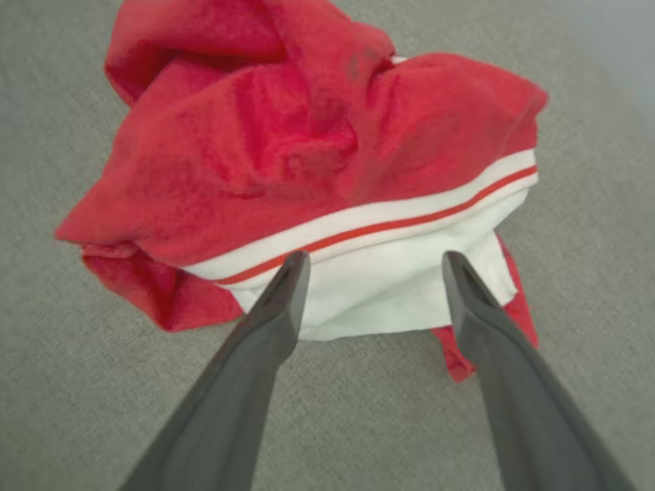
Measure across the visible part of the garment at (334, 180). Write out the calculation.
True size ≈ 16.0 cm
Opposite edges: (114, 142), (513, 211)
Size in pixels = √((513 − 114)² + (211 − 142)²) = 405 px
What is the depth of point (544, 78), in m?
0.237
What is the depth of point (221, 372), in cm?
6.8
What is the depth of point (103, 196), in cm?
10.6
